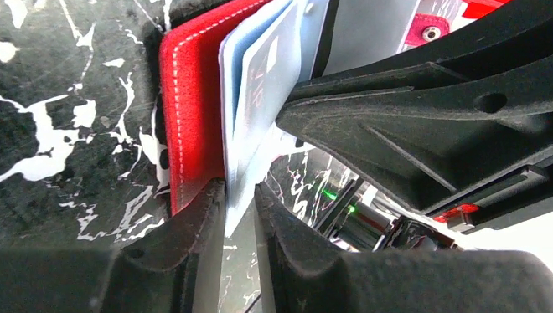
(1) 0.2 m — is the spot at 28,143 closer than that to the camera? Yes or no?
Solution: Yes.
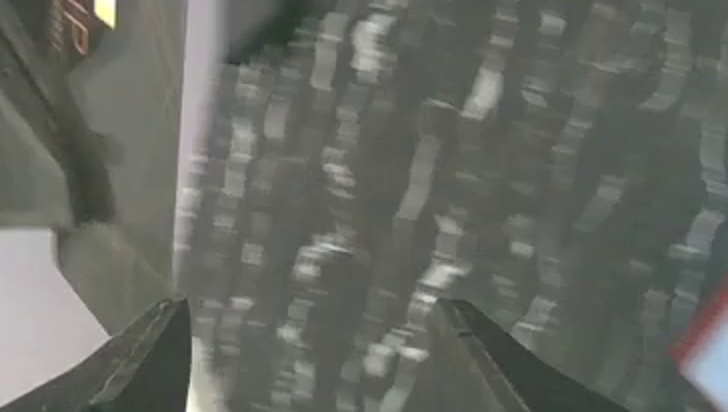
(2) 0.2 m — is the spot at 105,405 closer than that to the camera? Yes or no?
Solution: Yes.
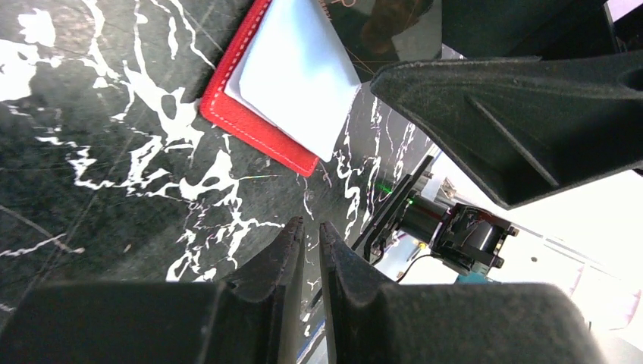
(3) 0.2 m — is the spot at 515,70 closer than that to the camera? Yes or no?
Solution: Yes.
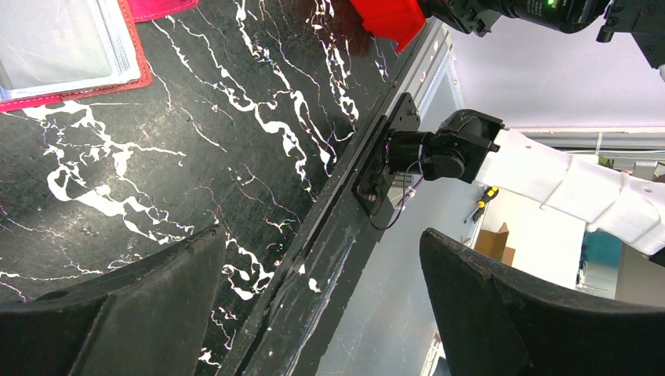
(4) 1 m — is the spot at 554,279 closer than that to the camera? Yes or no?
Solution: No.
